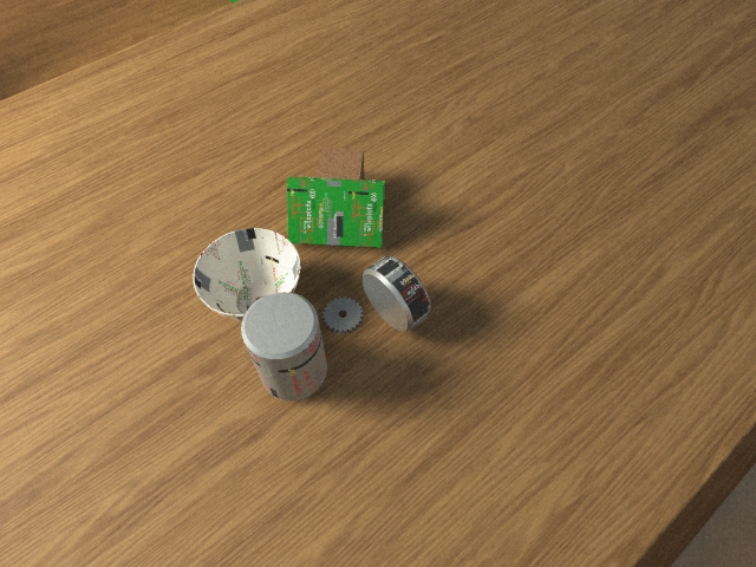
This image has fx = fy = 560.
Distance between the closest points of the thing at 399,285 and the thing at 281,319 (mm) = 80
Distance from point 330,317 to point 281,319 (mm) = 125
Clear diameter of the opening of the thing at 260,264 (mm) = 116
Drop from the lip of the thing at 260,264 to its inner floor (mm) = 62
